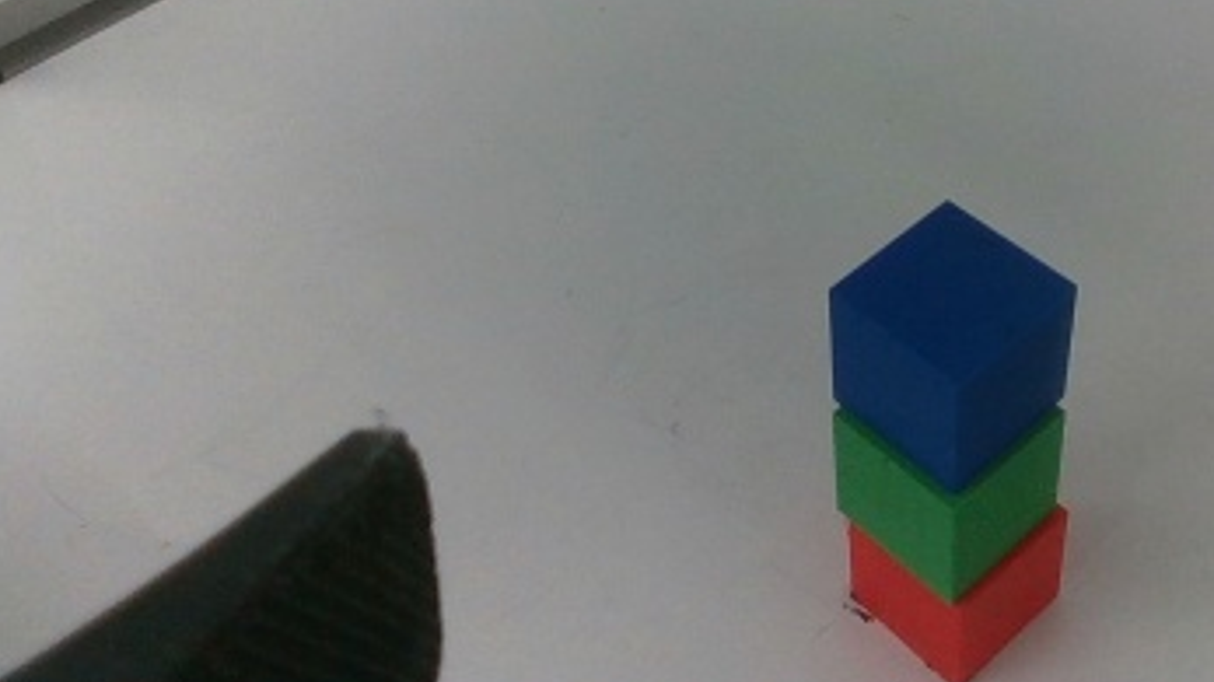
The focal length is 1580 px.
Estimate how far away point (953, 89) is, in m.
0.721
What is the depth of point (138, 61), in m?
0.746
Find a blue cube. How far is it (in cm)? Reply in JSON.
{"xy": [953, 309], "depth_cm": 42.3}
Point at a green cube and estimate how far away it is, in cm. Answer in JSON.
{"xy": [946, 529], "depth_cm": 44.8}
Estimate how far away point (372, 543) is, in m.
0.104
